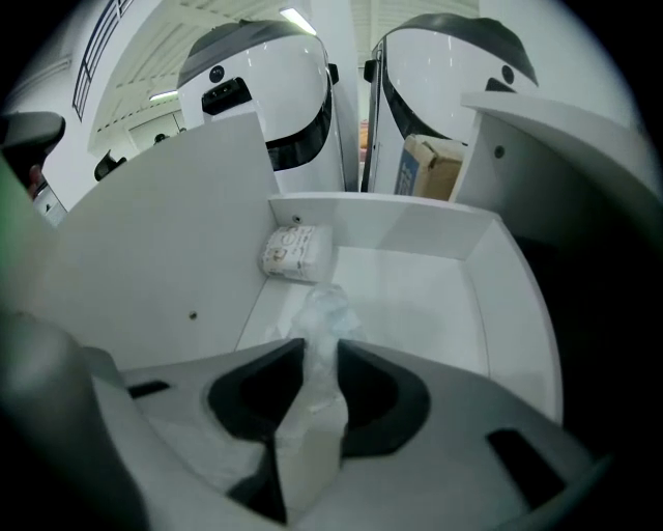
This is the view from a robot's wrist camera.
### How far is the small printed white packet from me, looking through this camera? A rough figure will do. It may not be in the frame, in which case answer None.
7 in

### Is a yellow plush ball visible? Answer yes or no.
no

